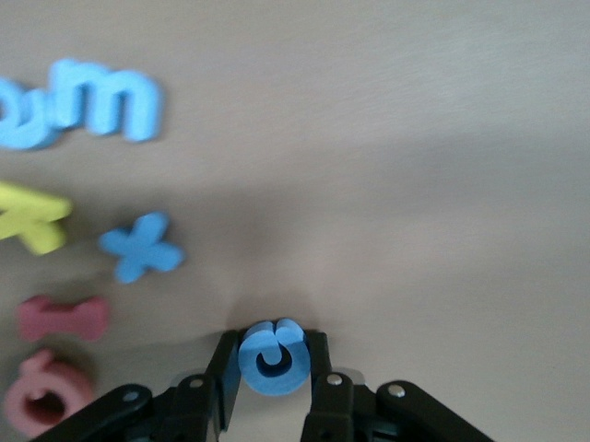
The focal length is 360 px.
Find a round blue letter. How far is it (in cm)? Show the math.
Position in the image: (271, 357)
Edges: (269, 321), (279, 395)
Apparent span = √((279 − 269)² + (395 − 321)²) = 75 px
True span ≈ 2.9 cm
Distance = focal length × true span ÷ apparent span = 360 × 2.9 ÷ 75 = 13.9 cm
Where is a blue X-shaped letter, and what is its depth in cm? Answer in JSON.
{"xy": [140, 249], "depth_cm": 14.1}
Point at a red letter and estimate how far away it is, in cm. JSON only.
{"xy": [63, 318], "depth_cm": 14.4}
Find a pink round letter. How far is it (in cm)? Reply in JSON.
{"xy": [41, 401], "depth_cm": 15.5}
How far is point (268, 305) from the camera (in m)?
0.155
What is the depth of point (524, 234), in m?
0.153
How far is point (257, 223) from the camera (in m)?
0.148
